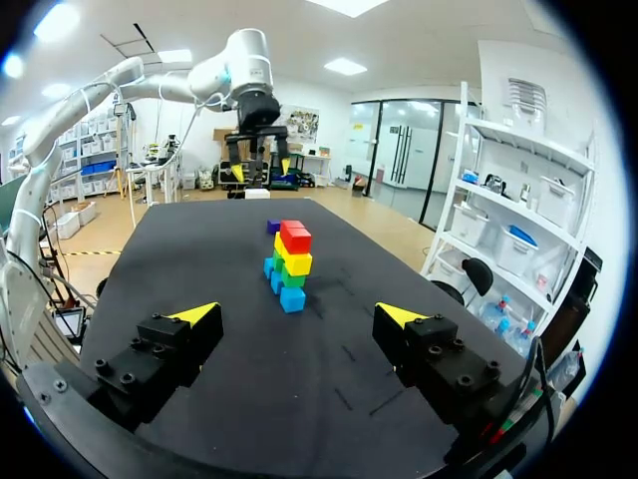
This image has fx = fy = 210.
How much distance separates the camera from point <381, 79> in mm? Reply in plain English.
3184 mm.
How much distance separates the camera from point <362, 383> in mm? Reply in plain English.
203 mm.
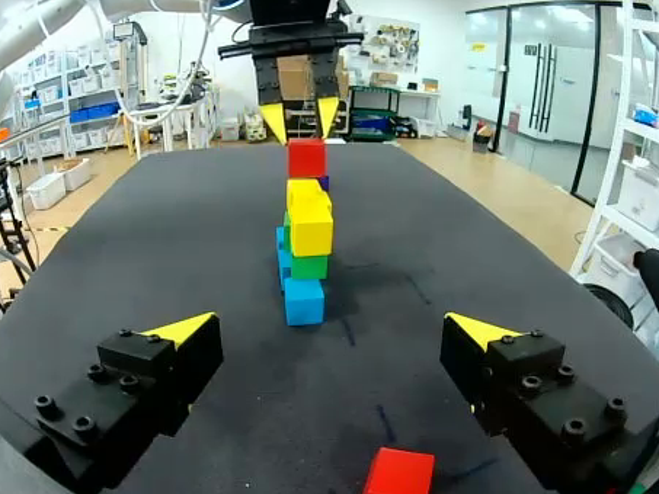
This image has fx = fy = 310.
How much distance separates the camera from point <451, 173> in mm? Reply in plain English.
2943 mm.
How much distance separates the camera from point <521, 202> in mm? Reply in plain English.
2370 mm.
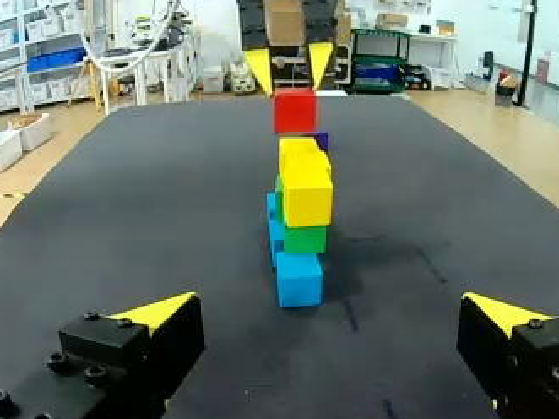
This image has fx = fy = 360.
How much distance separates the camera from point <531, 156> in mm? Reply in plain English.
2262 mm.
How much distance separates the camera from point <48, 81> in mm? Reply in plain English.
3807 mm.
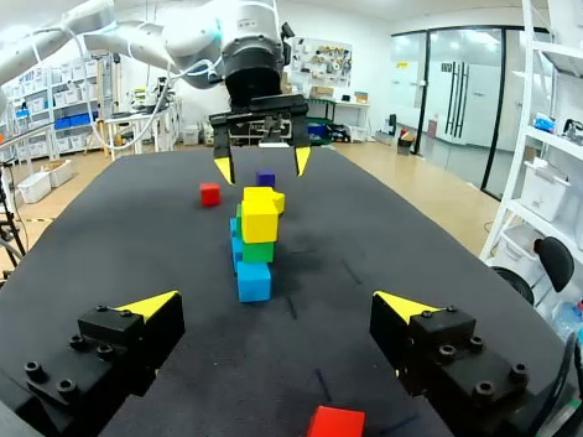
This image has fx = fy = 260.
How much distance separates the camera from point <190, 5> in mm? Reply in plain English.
2954 mm.
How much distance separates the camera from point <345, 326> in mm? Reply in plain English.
227 mm.
